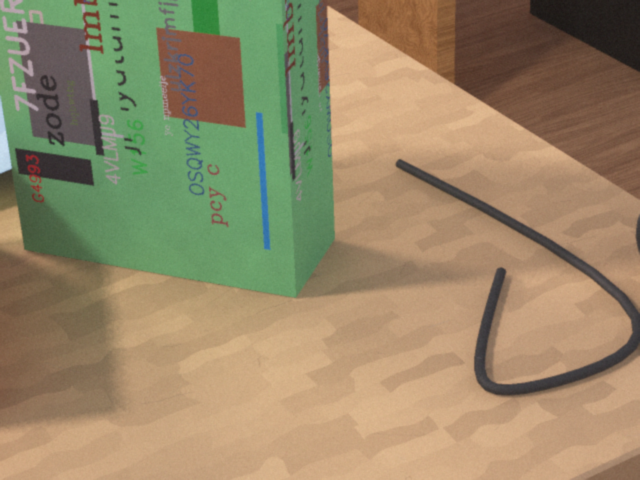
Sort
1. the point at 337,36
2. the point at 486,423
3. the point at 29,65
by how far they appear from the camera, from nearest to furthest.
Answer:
the point at 486,423 < the point at 29,65 < the point at 337,36

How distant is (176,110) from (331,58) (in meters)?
0.295

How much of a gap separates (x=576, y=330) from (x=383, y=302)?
0.327ft

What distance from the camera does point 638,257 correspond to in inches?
33.15

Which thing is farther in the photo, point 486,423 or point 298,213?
point 298,213

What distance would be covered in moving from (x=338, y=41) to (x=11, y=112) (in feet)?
1.061

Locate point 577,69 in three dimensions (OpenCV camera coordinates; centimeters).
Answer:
(48.1, -31.9, 295.3)

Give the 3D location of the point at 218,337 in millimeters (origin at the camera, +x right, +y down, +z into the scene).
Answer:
(-51, 49, 792)

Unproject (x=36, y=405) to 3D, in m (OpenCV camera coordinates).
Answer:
(-0.134, 0.079, 0.750)

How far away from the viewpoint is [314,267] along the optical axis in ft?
2.756

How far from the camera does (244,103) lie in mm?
767

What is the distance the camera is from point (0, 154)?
93.9 centimetres

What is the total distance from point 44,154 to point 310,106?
145 millimetres

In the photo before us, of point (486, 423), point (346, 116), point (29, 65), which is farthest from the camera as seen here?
point (346, 116)

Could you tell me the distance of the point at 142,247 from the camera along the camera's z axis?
83.7 centimetres

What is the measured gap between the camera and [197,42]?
75.9 cm

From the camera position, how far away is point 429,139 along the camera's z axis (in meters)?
0.961

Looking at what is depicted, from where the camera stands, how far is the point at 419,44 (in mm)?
2748

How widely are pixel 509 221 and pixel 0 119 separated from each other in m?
0.336

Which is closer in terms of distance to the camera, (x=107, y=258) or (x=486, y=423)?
(x=486, y=423)

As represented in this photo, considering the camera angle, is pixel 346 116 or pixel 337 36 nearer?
pixel 346 116

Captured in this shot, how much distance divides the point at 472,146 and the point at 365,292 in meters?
0.169

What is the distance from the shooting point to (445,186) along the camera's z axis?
903mm
